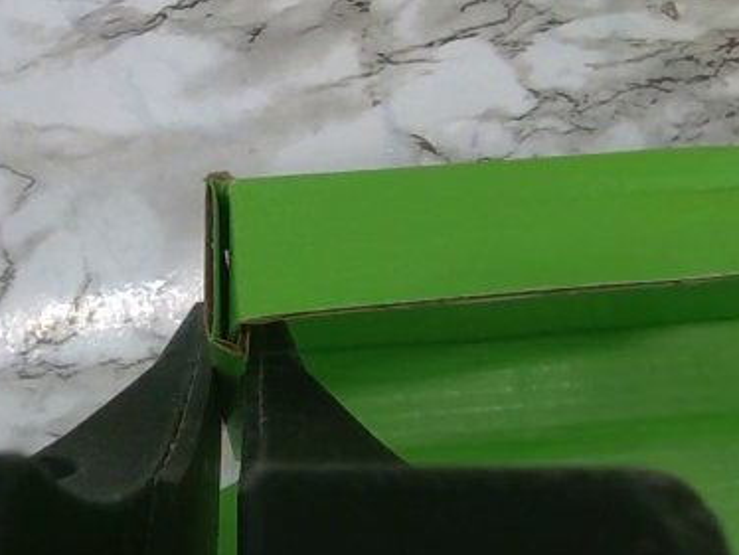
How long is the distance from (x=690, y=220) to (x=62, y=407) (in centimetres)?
17.6

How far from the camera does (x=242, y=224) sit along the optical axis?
0.342ft

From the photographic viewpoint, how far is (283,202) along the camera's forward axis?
107 mm

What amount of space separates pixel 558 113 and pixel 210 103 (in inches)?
4.24

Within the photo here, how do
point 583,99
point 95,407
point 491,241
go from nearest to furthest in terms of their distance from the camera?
point 491,241 → point 95,407 → point 583,99

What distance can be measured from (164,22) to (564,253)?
0.173 meters

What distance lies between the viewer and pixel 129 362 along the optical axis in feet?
0.729

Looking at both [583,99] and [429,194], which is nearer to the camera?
[429,194]

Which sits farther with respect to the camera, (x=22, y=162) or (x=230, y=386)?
(x=22, y=162)

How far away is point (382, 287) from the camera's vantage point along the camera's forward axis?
103mm

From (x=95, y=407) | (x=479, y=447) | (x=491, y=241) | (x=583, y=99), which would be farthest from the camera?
(x=583, y=99)

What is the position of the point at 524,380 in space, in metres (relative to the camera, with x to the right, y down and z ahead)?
(0.034, 0.023, 0.183)

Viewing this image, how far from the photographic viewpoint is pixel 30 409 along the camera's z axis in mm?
217

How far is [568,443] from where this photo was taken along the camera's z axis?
0.600ft

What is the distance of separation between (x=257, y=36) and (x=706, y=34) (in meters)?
0.142

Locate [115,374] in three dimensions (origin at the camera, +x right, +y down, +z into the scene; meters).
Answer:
(-0.074, 0.028, 0.221)

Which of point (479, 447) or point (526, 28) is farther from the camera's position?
point (526, 28)

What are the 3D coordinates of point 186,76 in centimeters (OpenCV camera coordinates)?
(-5.7, -6.3, 23.3)

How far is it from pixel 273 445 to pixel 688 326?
13.9 cm

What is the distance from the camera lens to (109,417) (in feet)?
0.289

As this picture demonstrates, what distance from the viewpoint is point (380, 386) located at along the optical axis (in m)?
0.177

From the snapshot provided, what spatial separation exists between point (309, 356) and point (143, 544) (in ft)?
0.427

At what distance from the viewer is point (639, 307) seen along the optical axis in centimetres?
18.0
